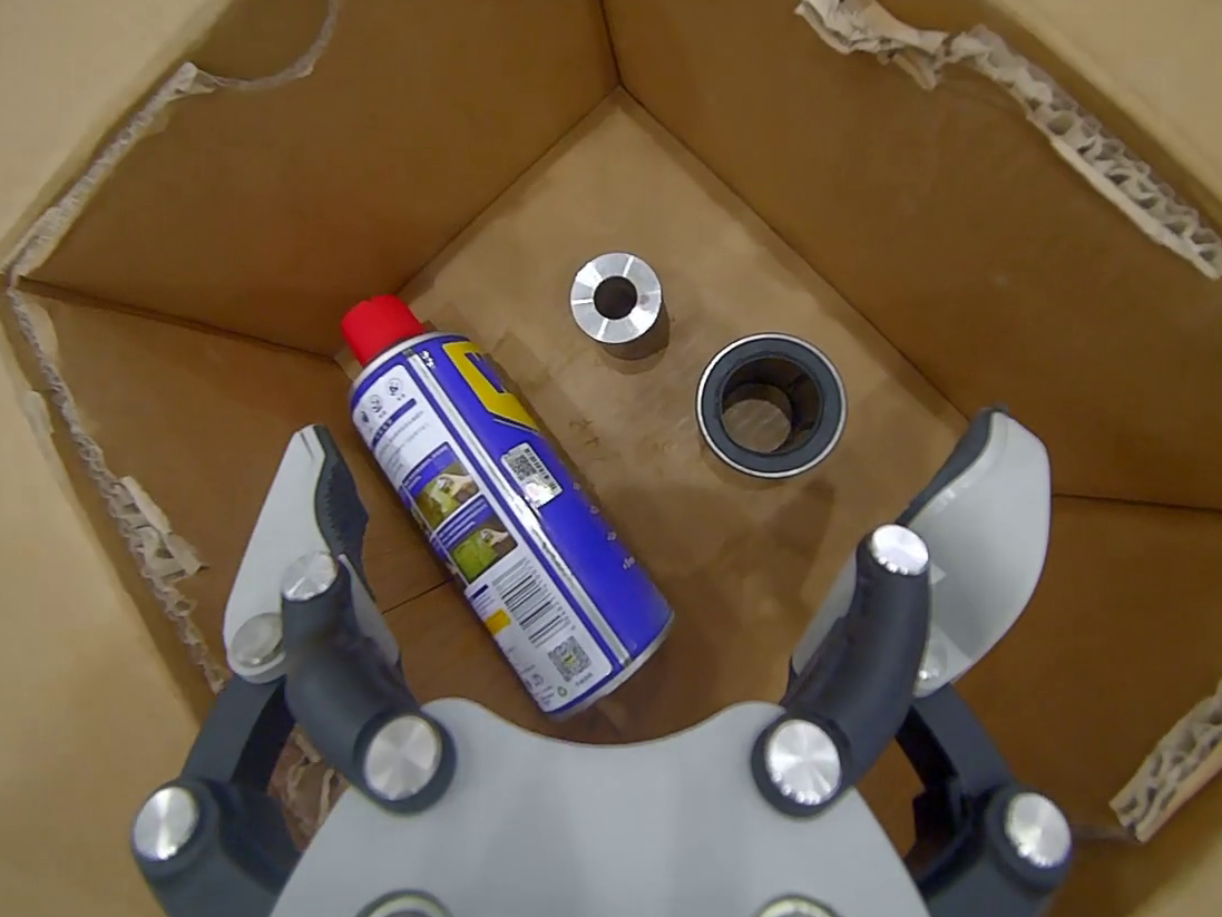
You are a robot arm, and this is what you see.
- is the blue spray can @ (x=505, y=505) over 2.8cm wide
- yes
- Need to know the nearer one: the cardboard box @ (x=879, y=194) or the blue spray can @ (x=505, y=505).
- That would be the cardboard box.
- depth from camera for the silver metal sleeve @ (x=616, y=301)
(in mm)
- Around 230mm.
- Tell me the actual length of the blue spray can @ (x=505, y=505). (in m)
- 0.195m.
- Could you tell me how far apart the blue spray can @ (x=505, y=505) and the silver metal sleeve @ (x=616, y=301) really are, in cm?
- Best guess: 9.6cm.
